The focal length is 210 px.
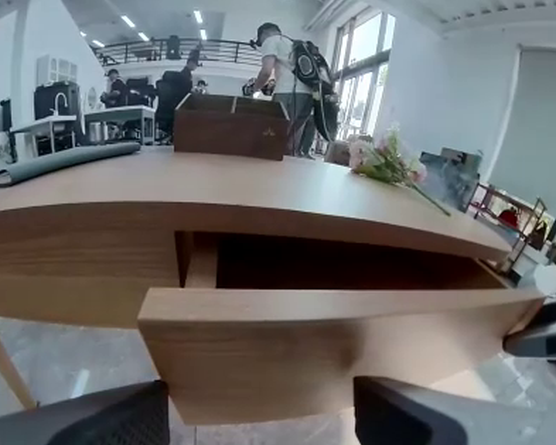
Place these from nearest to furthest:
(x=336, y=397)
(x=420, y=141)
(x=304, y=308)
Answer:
(x=304, y=308)
(x=336, y=397)
(x=420, y=141)

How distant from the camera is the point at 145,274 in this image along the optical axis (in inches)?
5.32

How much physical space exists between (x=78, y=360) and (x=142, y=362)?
0.173 meters

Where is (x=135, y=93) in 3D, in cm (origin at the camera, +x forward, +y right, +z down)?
(250.0, -188.6, -189.0)

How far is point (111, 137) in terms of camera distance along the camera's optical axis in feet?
7.323

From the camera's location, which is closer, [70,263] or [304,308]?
[304,308]

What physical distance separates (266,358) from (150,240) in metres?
0.107

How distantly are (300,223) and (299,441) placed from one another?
453 mm

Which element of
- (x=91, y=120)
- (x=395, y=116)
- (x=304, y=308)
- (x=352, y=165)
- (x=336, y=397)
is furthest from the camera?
(x=395, y=116)

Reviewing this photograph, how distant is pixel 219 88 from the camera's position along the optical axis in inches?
227.82

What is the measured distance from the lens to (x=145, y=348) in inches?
15.88

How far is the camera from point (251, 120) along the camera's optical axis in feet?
1.158

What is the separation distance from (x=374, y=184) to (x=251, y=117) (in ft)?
0.736

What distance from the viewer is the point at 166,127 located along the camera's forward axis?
2.763 metres

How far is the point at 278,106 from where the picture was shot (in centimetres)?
44.0

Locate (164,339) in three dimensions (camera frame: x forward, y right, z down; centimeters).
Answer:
(5.3, -3.5, 3.5)

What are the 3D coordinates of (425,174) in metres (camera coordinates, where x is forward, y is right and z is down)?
(0.439, 0.324, -0.119)

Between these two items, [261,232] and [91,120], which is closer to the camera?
[261,232]

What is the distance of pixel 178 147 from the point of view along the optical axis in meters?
0.345

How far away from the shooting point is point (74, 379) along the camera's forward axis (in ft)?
0.880

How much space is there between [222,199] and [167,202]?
27mm

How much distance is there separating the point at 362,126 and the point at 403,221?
15.240 feet

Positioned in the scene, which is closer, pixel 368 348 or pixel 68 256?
pixel 368 348
